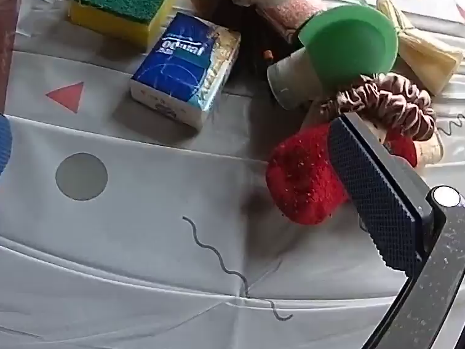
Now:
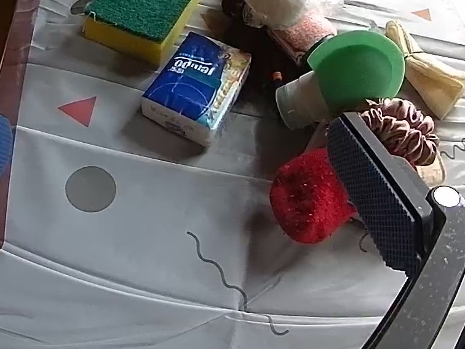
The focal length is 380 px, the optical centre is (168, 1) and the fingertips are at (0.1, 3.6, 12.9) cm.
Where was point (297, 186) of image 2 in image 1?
[294, 165]
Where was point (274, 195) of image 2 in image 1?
[270, 176]
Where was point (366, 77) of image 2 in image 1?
[359, 53]
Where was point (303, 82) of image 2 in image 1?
[295, 59]
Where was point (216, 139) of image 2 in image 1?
[209, 121]
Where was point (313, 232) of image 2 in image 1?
[313, 212]
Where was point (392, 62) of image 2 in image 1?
[385, 37]
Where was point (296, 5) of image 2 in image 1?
out of view
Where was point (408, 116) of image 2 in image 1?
[404, 90]
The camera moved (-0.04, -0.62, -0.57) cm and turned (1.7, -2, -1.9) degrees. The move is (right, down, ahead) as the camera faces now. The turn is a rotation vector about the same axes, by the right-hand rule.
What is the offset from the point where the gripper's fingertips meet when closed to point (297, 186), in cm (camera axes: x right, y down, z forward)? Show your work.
In image 1: (294, 165)
Lens distortion: too large to triangulate
Estimated depth ≈ 18.8 cm
Right of the camera ≈ 7.3 cm
Down from the camera ≈ 10.4 cm
From the fingertips = (right, down, depth) - fingertips = (7.3, 10.4, 18.8) - (0.1, 3.6, 12.9) = (7.2, 6.8, 5.9) cm
Between the fingers? no
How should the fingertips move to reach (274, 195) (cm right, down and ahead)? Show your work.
In image 1: (270, 176)
Lens distortion: too large to triangulate
Estimated depth ≈ 19.2 cm
Right of the camera ≈ 6.1 cm
Down from the camera ≈ 11.1 cm
From the fingertips = (right, down, depth) - fingertips = (6.1, 11.1, 19.2) - (0.1, 3.6, 12.9) = (6.0, 7.5, 6.3) cm
Between the fingers? no
